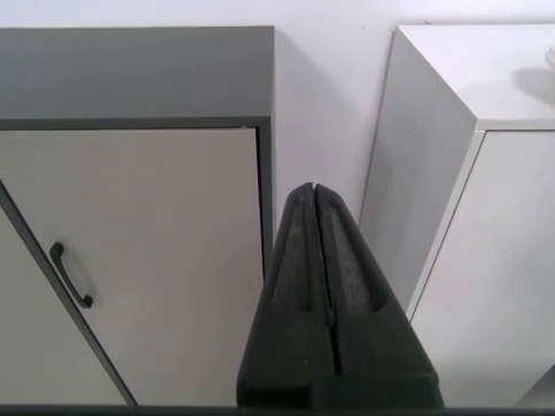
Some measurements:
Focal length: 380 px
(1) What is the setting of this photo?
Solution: It is an indoor space with furniture standing against a white wall.
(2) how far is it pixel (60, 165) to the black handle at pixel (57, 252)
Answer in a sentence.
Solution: The real-world distance between pixel (60, 165) and the black handle at pixel (57, 252) is approximately 0.113 metres.
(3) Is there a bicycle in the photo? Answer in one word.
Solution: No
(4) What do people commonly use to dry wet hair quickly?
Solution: A hair dryer
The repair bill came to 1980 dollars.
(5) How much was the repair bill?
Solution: 1980 dollars
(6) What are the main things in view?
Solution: Two cabinets and a black gripper
